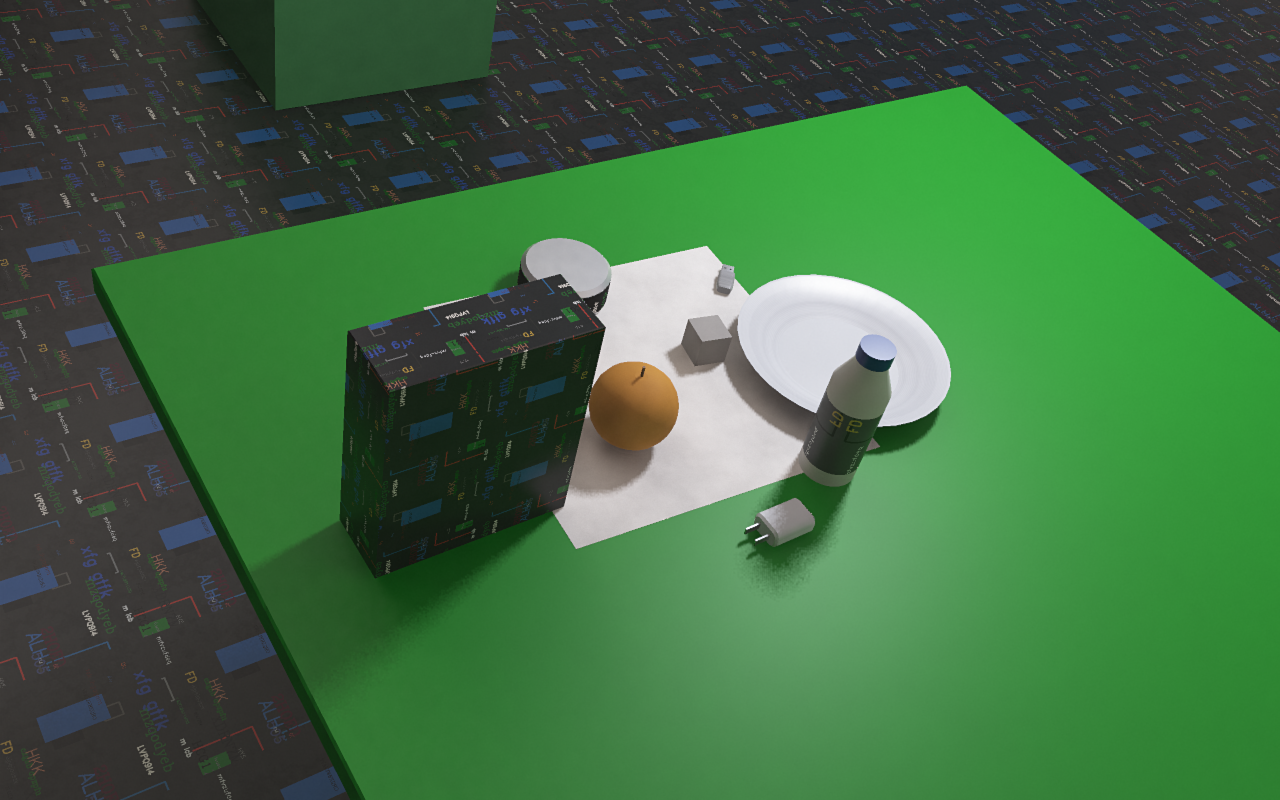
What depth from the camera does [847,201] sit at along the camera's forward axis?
1.39 meters

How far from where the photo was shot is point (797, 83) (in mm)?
3296

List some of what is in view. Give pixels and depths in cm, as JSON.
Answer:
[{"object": "plate", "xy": [829, 331], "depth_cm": 121.1}, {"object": "bottle", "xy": [849, 413], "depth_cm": 101.0}]

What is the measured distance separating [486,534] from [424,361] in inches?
7.92

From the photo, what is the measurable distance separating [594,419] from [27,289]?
1615 millimetres

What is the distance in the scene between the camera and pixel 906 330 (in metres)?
1.22

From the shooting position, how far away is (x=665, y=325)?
3.858 feet

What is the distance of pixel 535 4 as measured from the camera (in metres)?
3.32

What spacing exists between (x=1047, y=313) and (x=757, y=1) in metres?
2.51

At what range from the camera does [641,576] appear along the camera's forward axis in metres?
0.96

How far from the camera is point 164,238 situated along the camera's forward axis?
7.860 feet

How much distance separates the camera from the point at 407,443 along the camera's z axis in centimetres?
82.5

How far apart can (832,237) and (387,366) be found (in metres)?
0.67

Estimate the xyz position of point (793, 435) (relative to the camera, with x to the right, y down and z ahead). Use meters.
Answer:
(0.135, 0.031, 1.104)

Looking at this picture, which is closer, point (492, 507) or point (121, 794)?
point (492, 507)

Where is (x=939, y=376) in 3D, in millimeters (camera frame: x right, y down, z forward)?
(280, -22, 1170)

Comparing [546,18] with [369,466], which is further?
[546,18]

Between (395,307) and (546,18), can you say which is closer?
(395,307)
